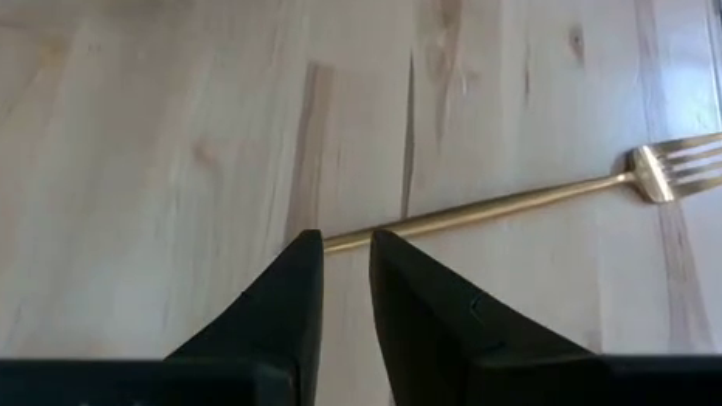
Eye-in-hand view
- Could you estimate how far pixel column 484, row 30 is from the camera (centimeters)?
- 23.1 cm
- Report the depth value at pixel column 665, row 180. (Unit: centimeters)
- 23.5 cm
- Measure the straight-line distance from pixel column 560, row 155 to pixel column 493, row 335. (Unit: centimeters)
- 17.8 cm
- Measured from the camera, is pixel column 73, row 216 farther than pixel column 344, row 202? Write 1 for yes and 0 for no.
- 0
